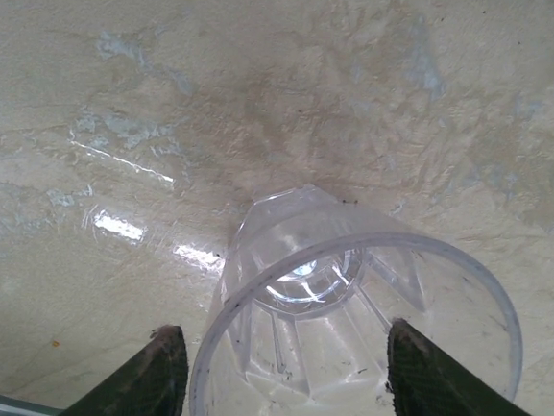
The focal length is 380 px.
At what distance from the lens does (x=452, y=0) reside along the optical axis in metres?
0.151

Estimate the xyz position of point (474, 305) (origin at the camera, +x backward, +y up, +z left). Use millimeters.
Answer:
(-210, -56, -113)

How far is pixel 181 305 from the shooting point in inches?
6.87

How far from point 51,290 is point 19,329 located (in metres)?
0.025

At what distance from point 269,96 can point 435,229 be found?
10.0 cm

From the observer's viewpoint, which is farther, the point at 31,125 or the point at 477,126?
the point at 477,126

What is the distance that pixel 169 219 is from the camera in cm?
16.3

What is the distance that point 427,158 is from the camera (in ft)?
0.553

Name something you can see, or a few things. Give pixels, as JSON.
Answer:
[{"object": "clear cup", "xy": [360, 303]}]

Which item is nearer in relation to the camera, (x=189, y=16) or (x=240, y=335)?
(x=189, y=16)

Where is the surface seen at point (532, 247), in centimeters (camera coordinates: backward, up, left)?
(-18.8, -2.0, -13.1)

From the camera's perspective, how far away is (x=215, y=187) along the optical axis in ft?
0.529

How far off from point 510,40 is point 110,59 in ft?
0.540

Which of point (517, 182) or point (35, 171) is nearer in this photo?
point (35, 171)

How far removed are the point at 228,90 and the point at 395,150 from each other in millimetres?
76

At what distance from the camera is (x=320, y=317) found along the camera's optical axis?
196 mm

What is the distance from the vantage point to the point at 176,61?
5.75 inches

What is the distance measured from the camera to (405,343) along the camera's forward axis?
0.087m
